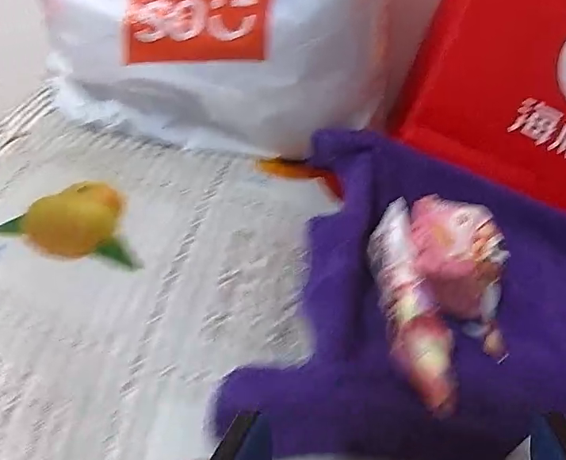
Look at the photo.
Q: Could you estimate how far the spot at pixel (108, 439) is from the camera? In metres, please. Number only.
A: 0.175
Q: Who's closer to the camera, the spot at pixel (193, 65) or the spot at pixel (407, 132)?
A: spot at pixel (193, 65)
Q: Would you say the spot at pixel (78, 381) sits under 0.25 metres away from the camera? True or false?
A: True
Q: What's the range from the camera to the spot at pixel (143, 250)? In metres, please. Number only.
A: 0.254
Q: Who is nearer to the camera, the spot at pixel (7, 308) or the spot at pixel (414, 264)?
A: spot at pixel (7, 308)
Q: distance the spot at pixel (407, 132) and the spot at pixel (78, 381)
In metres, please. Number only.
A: 0.262
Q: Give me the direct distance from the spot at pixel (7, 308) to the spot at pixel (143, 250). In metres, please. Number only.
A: 0.080
